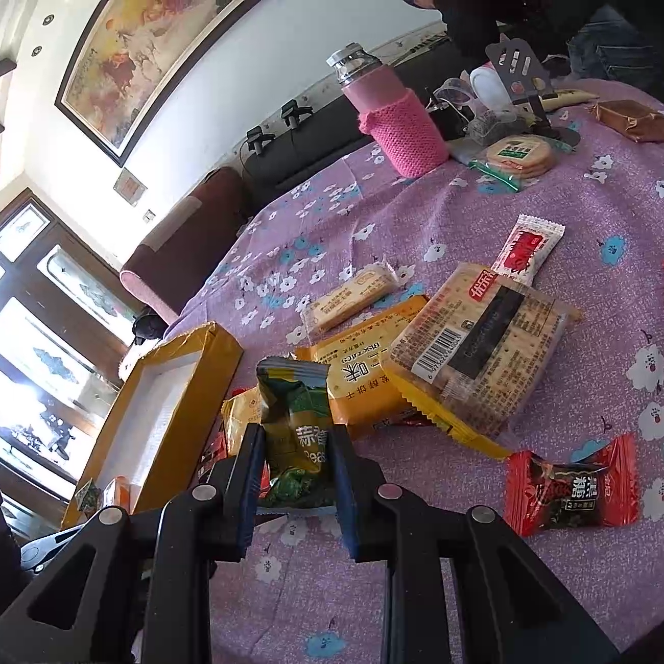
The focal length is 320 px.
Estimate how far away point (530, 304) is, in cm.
12.2
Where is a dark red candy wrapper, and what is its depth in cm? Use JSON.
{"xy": [545, 499], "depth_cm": 8.0}
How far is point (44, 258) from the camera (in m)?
2.461
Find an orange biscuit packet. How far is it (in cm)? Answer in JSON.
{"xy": [363, 400], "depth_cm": 15.7}
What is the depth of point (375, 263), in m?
0.272
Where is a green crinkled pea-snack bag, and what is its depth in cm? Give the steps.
Location: (295, 416)
Opposite edges: (265, 433), (327, 431)
Size in pixels = √((327 − 265)² + (433 − 431)²) = 62 px
Actual size ≈ 2.3 cm
Depth = focal length × actual size / size in pixels = 320 × 2.3 / 62 = 11.9 cm
